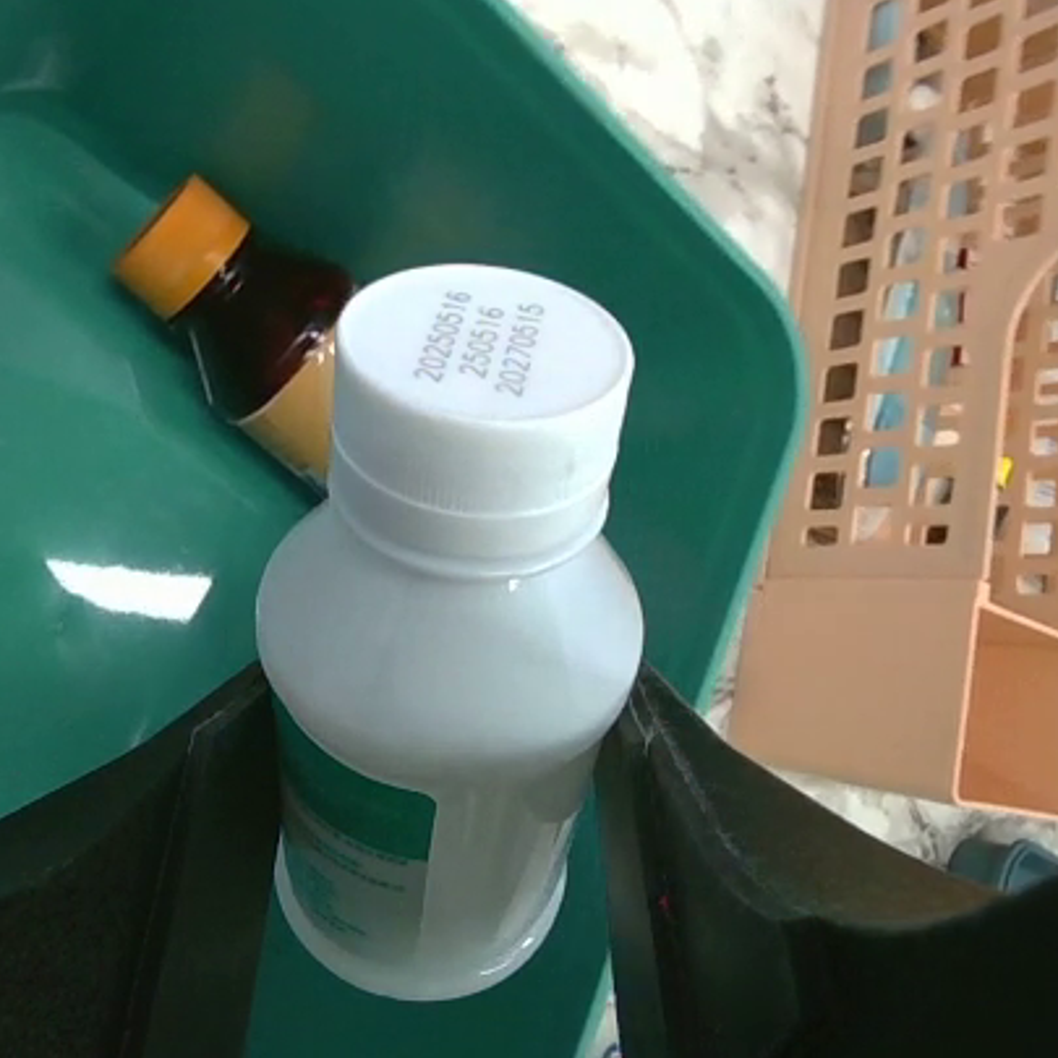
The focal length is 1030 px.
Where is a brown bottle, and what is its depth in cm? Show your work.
Location: (257, 306)
Edge pixels: (206, 388), (309, 257)
Size in pixels = sqrt((309 - 206)^2 + (388 - 257)^2) = 167 px
True size: about 3.8 cm
Distance = focal length * true size / size in pixels = 1030 * 3.8 / 167 = 23.4 cm
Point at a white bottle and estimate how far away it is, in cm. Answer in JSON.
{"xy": [448, 612], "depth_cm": 10.3}
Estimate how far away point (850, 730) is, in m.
0.337
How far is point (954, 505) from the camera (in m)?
0.328
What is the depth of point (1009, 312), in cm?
32.8
